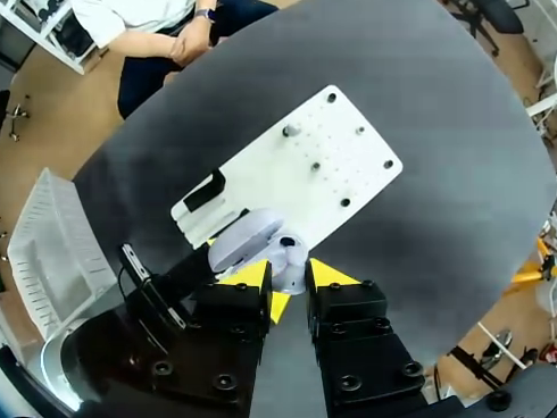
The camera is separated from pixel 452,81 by 29.6 centimetres.
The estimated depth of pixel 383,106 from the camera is 30.6 centimetres.
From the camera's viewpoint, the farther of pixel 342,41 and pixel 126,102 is pixel 126,102.
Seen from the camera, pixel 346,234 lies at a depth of 31.2 centimetres.
